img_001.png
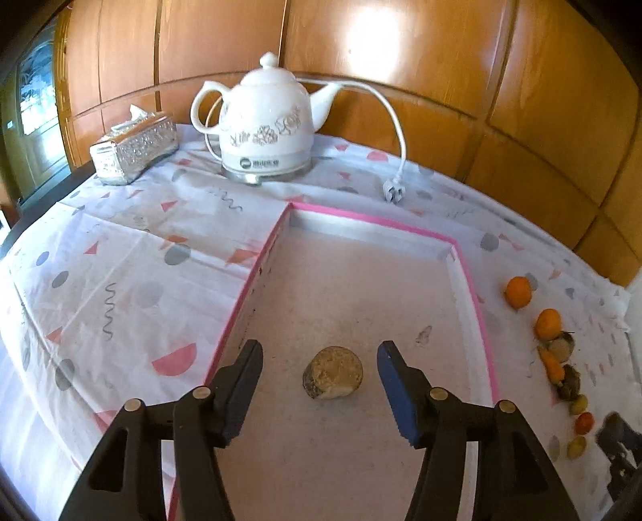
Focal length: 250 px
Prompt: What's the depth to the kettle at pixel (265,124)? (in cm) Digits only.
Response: 26.7

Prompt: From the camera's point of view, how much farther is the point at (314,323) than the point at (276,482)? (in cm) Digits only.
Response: 7.8

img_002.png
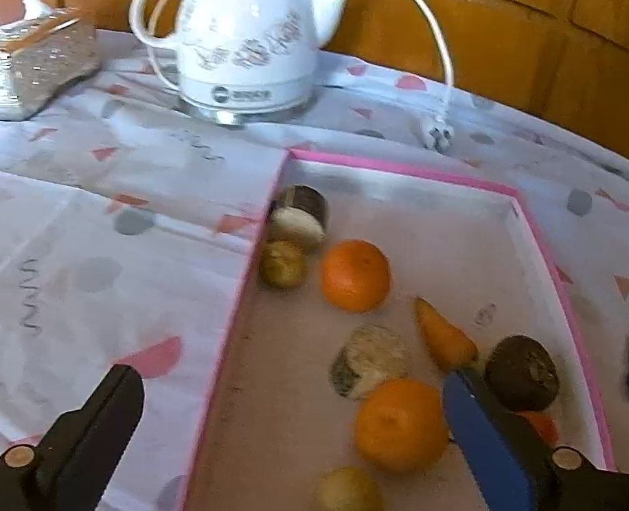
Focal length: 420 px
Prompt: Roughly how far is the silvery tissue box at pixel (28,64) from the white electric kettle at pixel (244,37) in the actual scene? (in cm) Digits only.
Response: 25.6

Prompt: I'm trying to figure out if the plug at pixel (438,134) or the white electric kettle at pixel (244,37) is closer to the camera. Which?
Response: white electric kettle

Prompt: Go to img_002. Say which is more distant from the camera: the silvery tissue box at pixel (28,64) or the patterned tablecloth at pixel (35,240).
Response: silvery tissue box

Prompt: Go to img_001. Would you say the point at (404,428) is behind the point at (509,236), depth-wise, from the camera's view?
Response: Nope.

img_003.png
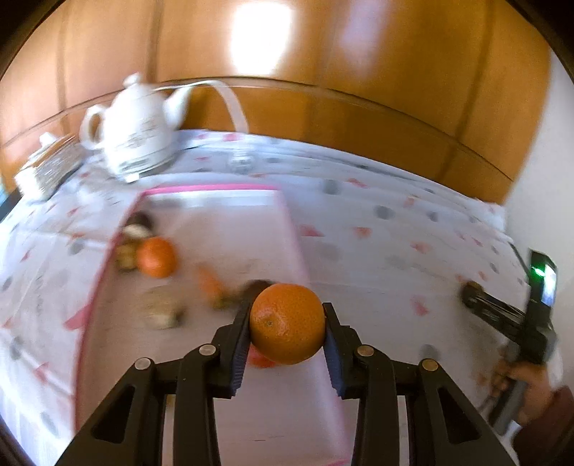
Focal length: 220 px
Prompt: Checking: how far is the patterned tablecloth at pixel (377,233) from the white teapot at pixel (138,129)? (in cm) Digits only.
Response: 40.4

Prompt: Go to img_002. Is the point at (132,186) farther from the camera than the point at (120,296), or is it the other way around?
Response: point at (132,186)

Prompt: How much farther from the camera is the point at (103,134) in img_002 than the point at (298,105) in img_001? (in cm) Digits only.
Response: 8.6

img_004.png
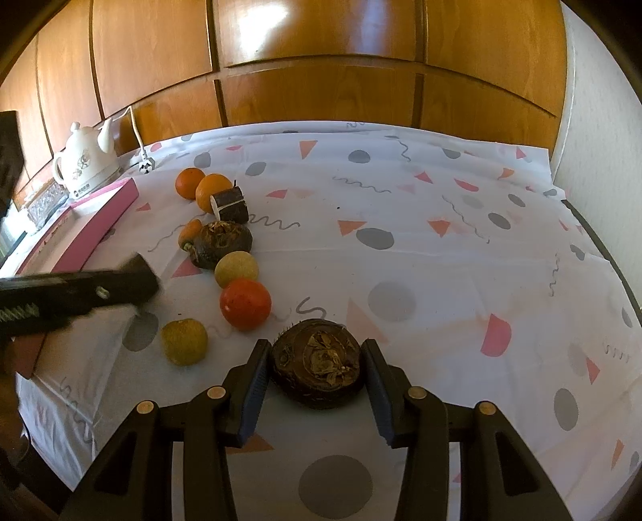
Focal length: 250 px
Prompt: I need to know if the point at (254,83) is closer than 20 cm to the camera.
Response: Nope.

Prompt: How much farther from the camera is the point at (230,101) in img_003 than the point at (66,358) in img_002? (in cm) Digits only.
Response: 18.7

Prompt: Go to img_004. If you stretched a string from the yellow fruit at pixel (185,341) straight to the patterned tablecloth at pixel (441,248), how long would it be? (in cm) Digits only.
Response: 18.9

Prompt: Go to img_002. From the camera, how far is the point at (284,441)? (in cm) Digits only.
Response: 17.0

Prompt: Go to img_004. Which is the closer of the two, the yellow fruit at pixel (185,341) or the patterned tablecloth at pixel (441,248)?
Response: yellow fruit

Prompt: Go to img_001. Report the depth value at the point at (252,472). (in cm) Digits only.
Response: 10.7

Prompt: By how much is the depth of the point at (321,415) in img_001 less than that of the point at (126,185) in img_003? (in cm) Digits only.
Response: 14.8

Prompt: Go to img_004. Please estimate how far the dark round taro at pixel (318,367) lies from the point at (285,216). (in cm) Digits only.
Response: 15.5

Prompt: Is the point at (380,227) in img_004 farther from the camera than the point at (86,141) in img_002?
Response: Nope.

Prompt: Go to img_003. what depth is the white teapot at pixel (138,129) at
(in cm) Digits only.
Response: 25.3

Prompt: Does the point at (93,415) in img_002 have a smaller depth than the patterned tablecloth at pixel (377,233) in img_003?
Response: Yep.

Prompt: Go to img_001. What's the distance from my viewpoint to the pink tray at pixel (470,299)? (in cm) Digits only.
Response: 18.8

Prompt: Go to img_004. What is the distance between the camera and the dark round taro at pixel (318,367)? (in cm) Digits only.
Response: 9.7

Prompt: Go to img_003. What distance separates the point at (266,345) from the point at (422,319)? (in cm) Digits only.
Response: 20.1

